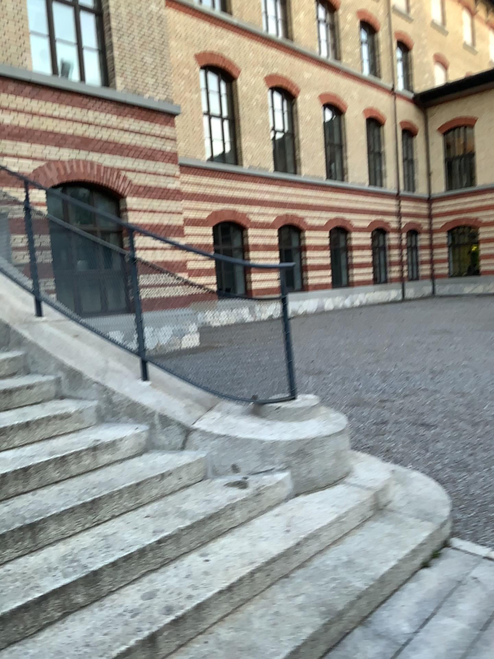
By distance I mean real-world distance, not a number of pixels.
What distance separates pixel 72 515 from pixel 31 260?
2.33 meters

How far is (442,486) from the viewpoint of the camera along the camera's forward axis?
151 inches

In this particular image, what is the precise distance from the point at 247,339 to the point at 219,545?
1.28 m

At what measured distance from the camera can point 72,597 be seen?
207cm

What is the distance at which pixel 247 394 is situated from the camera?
3.39 metres

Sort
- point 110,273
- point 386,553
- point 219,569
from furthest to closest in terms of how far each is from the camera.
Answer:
1. point 110,273
2. point 386,553
3. point 219,569

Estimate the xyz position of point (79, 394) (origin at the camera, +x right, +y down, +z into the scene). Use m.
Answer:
(-1.01, 0.44, 3.33)

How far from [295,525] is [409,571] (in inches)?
23.1

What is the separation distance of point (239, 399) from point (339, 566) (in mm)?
1207

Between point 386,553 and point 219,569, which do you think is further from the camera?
point 386,553

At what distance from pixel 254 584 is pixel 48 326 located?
2.22 m

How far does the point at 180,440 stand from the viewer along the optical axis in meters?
3.10

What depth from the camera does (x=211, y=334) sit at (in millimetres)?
3393

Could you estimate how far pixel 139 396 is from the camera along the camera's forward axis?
323 centimetres

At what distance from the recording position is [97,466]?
9.18ft

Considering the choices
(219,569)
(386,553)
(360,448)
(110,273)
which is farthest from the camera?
(360,448)

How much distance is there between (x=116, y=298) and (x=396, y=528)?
2.19 meters

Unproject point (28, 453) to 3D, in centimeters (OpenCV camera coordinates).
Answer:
(-109, 65, 273)

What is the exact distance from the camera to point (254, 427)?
314cm

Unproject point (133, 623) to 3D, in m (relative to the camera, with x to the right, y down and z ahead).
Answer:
(-0.41, 1.10, 2.00)

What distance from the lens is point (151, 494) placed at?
2.73 m

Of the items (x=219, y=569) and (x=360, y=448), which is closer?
(x=219, y=569)
